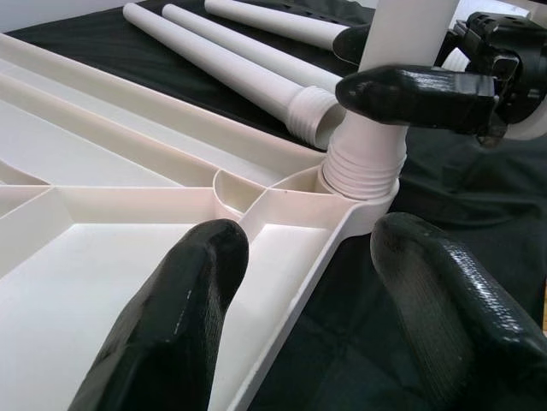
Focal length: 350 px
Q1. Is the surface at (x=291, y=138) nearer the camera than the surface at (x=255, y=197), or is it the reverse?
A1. The surface at (x=255, y=197).

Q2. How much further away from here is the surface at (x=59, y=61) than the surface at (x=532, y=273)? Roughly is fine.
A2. Roughly 13 cm.

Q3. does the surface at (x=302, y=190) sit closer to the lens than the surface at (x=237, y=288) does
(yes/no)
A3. No.

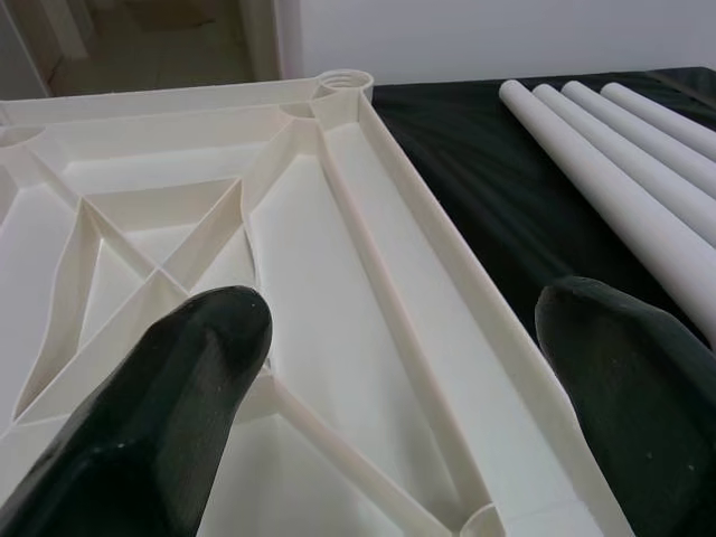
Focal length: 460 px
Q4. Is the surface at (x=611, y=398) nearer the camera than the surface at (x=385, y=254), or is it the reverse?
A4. The surface at (x=611, y=398).

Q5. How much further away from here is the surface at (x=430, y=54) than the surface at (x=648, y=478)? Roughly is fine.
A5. Roughly 39 cm.

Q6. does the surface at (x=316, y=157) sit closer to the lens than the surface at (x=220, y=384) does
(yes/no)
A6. No.

